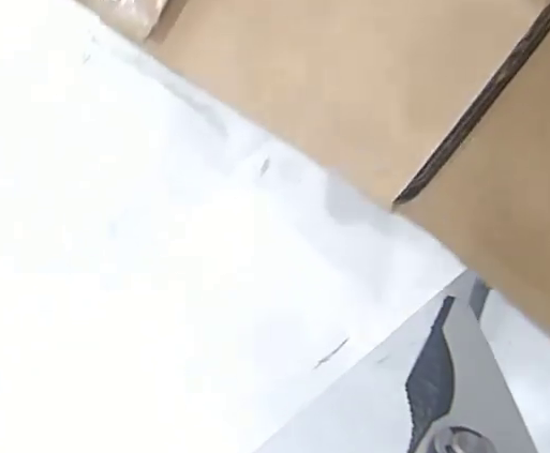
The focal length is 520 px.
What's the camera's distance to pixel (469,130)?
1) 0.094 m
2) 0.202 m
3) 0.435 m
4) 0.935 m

2

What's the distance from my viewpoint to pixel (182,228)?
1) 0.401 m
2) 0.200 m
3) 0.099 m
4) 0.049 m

1

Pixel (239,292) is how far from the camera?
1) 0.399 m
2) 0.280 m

1

